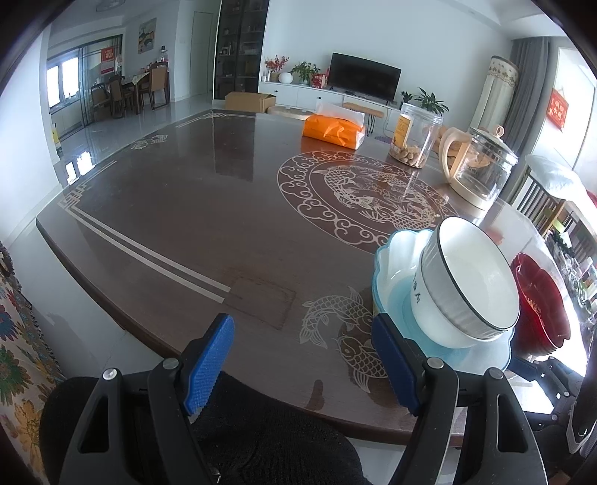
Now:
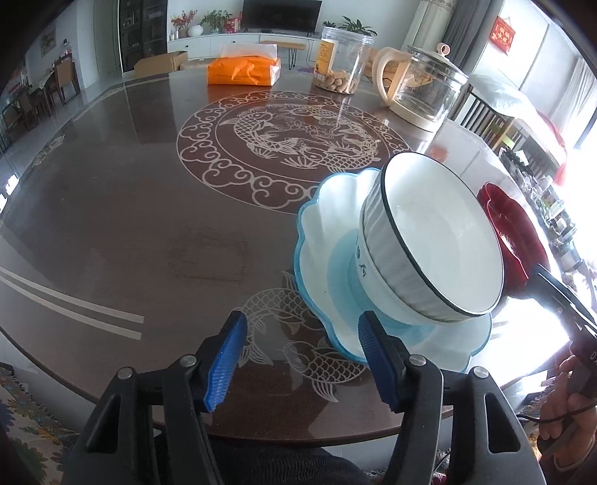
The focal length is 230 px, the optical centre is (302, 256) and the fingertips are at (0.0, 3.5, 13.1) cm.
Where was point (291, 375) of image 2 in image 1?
[339, 360]
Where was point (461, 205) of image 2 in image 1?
[490, 259]
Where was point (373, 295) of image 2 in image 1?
[421, 317]
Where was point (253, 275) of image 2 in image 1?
[327, 283]
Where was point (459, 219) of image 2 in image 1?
[488, 268]
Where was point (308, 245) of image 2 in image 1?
[380, 276]
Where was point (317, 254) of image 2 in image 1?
[383, 285]
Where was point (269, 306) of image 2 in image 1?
[335, 307]
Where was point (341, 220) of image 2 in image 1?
[403, 264]
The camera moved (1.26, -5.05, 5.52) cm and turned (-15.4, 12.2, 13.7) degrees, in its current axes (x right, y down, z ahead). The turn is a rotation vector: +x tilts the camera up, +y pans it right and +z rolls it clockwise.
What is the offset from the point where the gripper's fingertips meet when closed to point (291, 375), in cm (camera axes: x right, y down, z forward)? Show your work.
Same point in image 1: (339, 360)
Lens distortion: noticeable, but triangulation still works here
With the camera's turn undone = (339, 360) rotated by (15.4, -12.2, -13.7) degrees = (303, 286)
Disparity in y = 286 - 375 = -89 px
Pixels from centre = 286 - 256 = 30 px
Depth = (focal length × move down - pixels from centre × move ahead) / disparity = (230 × (-5.05) - 30 × 5.52) / (-89) = (-1161.5 - 165.6) / (-89) = -1327.1 / (-89) = 14.9 cm
Right of the camera ≈ -0.7 cm
Down from the camera ≈ 8.5 cm
From the fingertips = (right, down, depth) - fingertips = (-0.7, 8.5, 14.9) - (0.0, 3.5, 13.1) = (-0.7, 5.0, 1.8) cm
Would closing now pinch that exact spot? no
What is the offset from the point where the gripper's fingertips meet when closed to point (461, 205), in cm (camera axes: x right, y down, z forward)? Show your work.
Same point in image 1: (490, 259)
Lens distortion: too large to triangulate
Estimated depth ≈ 14.4 cm
Right of the camera ≈ 12.3 cm
Down from the camera ≈ -4.0 cm
From the fingertips = (right, down, depth) - fingertips = (12.3, -4.0, 14.4) - (0.0, 3.5, 13.1) = (12.3, -7.5, 1.3) cm
Would closing now pinch that exact spot? no
